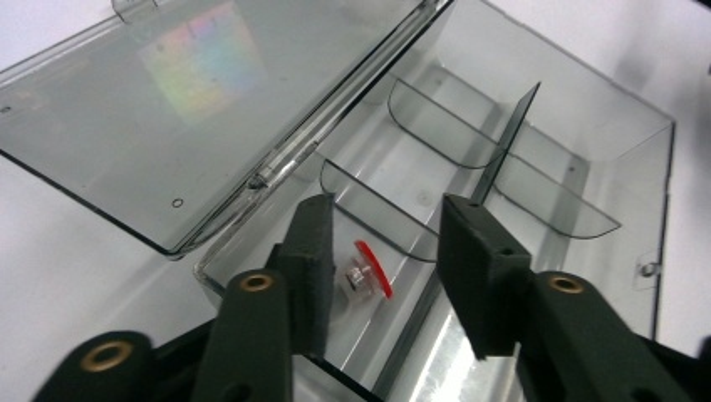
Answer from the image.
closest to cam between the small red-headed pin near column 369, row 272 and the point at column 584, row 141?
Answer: The small red-headed pin near column 369, row 272.
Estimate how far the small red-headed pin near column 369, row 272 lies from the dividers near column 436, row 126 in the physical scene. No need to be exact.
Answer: 3 inches.
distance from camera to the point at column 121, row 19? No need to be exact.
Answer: 7 inches.
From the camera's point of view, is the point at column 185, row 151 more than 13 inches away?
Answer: No.
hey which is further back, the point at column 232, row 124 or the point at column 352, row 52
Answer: The point at column 352, row 52.
